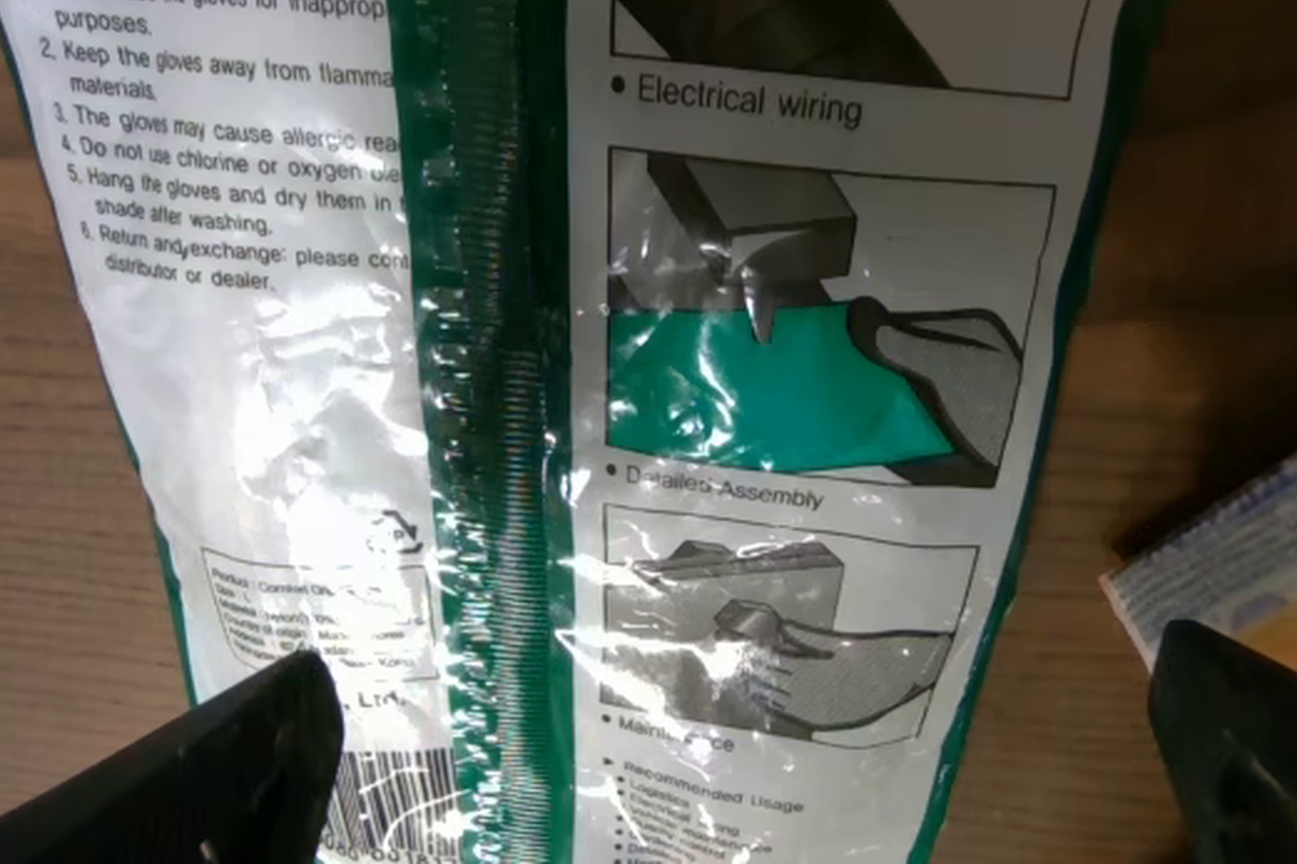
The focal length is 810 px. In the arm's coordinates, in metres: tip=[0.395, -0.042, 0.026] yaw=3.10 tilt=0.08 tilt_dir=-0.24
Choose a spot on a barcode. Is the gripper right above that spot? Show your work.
Barcode: pixel (392, 802)
Spot straight below the gripper: (736, 596)
Gap right in the picture ≈ -0.061 m
Gap up in the picture ≈ -0.049 m
Picture right, in the arm's axes = (cos(yaw), sin(yaw)) = (cos(3.10), sin(3.10)) = (-0.999, 0.042)
Picture up, in the arm's axes = (-sin(yaw), cos(yaw)) = (-0.042, -0.999)
Move = gap right × picture right + gap up × picture up = -0.061 × (-0.999, 0.042) + (-0.049) × (-0.042, -0.999) = (0.063, 0.046) m
Goal = tip + move = (0.395, -0.042) + (0.063, 0.046) = (0.458, 0.004) m
Length of the move = √(0.063² + 0.046²) = 0.078 m
Lined up (within 0.02 m)? 0.078 ≥ 0.02, so no
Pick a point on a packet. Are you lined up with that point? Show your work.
Packet: pixel (578, 332)
Spot straight below the gripper: (736, 596)
Gap right in the picture ≈ -0.020 m
Gap up in the picture ≈ 0.039 m
Picture right, in the arm's axes = (cos(yaw), sin(yaw)) = (cos(3.10), sin(3.10)) = (-0.999, 0.042)
Picture up, in the arm's axes = (-sin(yaw), cos(yaw)) = (-0.042, -0.999)
Move = gap right × picture right + gap up × picture up = -0.020 × (-0.999, 0.042) + 0.039 × (-0.042, -0.999) = (0.018, -0.040) m
Goal = tip + move = (0.395, -0.042) + (0.018, -0.040) = (0.413, -0.082) m
Length of the move = √(0.018² + (-0.040)²) = 0.044 m
Lined up (within 0.02 m)? 0.044 ≥ 0.02, so no
